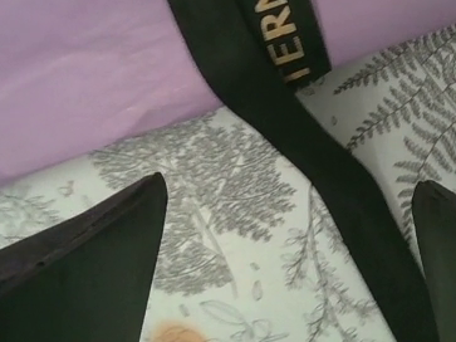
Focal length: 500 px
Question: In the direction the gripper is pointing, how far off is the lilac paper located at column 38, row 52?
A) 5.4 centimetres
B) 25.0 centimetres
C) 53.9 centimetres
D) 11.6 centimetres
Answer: A)

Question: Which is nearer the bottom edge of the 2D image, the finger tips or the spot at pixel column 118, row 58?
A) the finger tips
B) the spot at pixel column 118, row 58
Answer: A)

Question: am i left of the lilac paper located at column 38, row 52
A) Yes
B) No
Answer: B)

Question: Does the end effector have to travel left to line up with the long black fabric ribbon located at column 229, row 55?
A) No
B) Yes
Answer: B)

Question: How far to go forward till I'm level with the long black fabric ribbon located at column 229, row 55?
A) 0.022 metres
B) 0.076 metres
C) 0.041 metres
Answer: C)

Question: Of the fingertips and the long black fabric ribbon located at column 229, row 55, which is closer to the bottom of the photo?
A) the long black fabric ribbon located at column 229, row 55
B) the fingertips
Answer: B)

